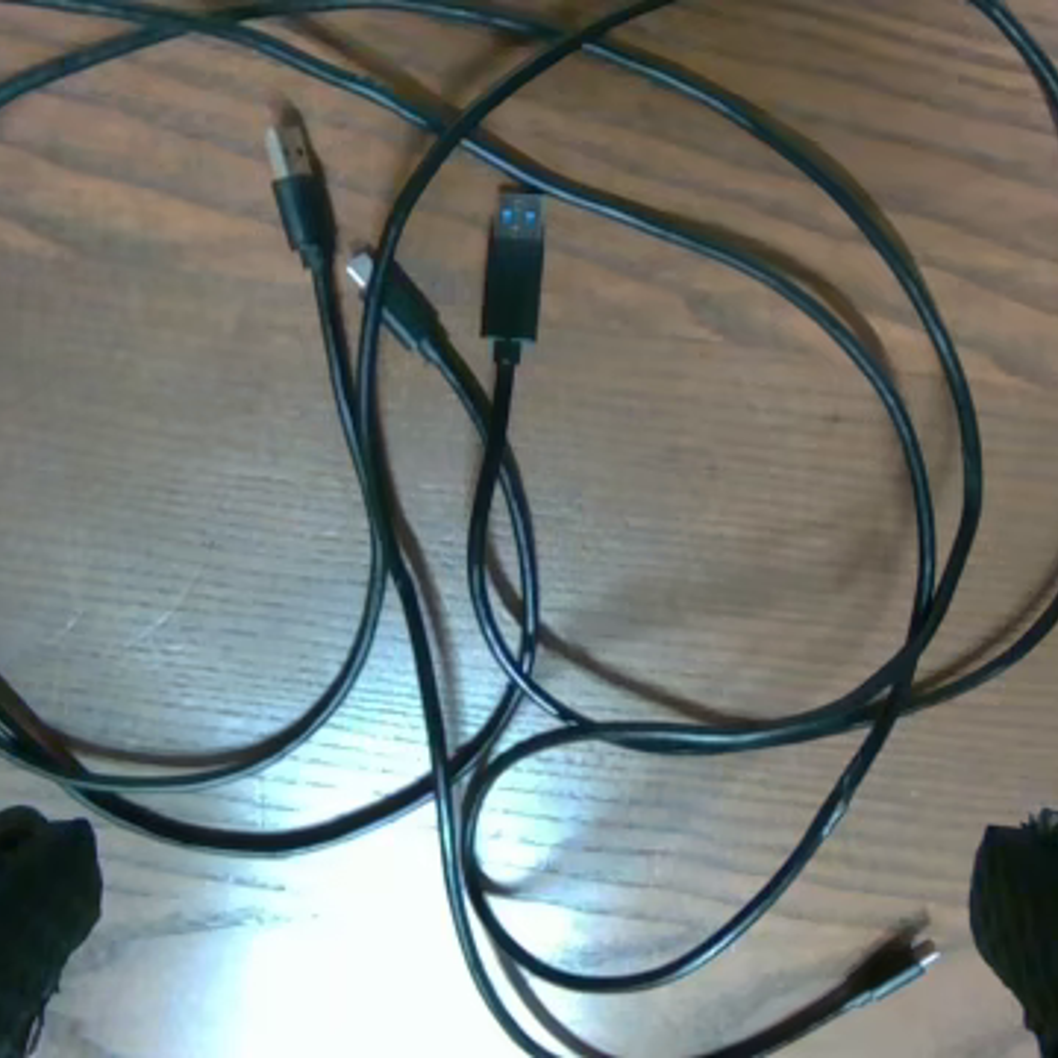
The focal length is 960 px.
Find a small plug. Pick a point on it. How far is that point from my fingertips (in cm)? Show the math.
Where the fingertips would meet: pixel (533, 868), depth ~ 9.5 cm
Small plug: pixel (304, 201), depth ~ 24.5 cm
Ahead = object depth - fingertip depth = 24.5 - 9.5 = 15.0 cm
Right of the fingertips ~ -6.0 cm
Down from the fingertips ~ -11.9 cm
Straight-line distance = sqrt(ahead**2 + right**2 + down**2) = sqrt(15.0**2 + (-6.0)**2 + (-11.9)**2) = 20.1 cm
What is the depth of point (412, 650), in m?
0.275
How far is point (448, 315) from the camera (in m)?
0.259
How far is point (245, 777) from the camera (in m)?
0.277
